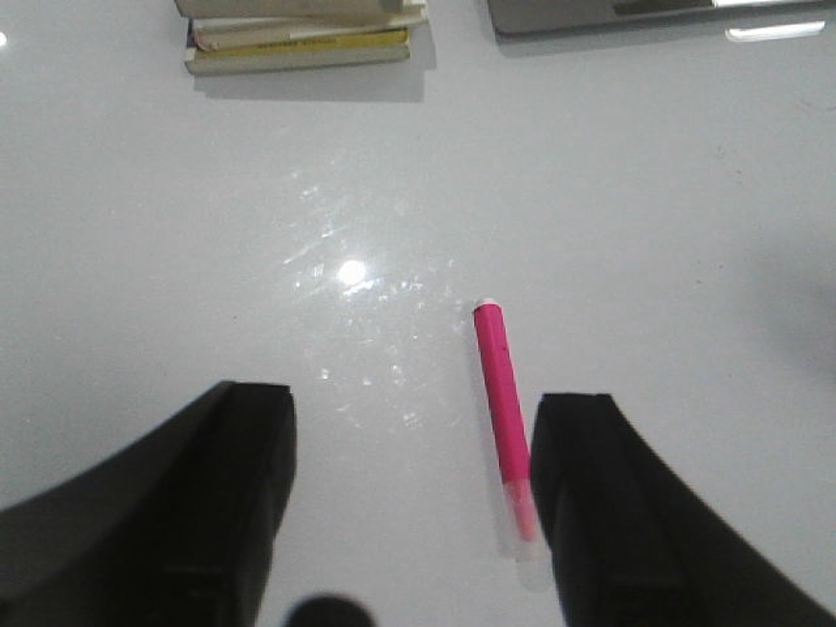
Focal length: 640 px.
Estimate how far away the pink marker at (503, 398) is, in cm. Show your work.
Physical size ≈ 12.6 cm
Edge pixels: (486, 300), (531, 556)
Apparent size = √((531 − 486)² + (556 − 300)²) = 260 px
Distance from the camera = focal length × physical size / apparent size = 640 × 12.6 / 260 = 31.0 cm
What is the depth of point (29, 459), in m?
0.330
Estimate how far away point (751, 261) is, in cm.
36.5
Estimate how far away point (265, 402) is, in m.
0.107
